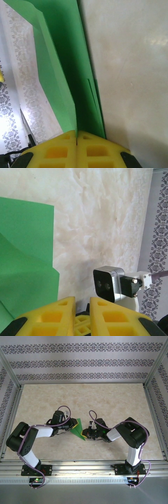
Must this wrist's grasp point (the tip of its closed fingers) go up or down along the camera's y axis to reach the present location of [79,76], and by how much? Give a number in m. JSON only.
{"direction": "up", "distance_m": 0.041}

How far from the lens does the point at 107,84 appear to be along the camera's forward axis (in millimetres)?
71

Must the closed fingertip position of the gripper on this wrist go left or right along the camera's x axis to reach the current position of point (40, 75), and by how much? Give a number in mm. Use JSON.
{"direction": "left", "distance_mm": 52}

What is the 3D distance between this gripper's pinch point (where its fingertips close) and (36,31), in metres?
0.12

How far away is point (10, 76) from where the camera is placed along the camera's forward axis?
0.59 meters

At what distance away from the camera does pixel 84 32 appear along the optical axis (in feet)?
0.26

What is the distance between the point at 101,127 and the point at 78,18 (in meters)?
0.06

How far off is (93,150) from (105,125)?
1.6 centimetres

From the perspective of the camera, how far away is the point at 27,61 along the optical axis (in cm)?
23.7

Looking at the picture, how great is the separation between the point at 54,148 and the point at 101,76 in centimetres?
4.5

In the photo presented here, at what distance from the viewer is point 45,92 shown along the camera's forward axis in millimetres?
171

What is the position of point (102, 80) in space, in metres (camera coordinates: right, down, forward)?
(0.010, -0.002, 0.074)

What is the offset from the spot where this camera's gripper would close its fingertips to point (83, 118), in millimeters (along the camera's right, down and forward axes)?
(4, -12, 5)

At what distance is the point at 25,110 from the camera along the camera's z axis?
442 mm

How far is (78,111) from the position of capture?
0.10 metres

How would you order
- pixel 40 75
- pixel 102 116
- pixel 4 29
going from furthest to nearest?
pixel 4 29 > pixel 40 75 > pixel 102 116

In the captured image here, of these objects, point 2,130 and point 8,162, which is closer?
point 8,162

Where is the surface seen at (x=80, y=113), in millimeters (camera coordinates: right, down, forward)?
(-2, 21, 99)

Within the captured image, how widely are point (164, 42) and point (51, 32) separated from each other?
0.08 meters

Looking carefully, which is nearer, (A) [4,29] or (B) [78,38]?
(B) [78,38]

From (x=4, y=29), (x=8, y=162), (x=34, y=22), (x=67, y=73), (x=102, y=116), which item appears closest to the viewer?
(x=102, y=116)

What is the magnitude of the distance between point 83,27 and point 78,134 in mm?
62

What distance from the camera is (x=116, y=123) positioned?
0.235 ft

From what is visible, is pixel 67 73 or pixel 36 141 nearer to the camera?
pixel 67 73

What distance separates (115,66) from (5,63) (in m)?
0.62

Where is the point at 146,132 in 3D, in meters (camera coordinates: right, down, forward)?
(0.025, 0.020, 0.057)

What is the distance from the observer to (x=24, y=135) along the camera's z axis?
0.68 m
